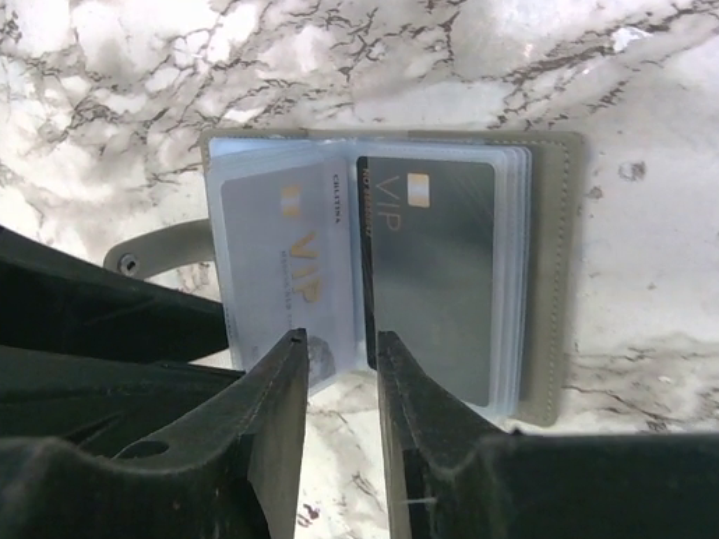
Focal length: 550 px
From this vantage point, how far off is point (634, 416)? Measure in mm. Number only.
185
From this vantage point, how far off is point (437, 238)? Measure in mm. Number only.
184
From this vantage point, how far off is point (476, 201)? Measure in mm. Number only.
172
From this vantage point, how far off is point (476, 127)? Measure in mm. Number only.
183
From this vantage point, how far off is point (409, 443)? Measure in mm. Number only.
74
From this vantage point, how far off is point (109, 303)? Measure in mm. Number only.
167
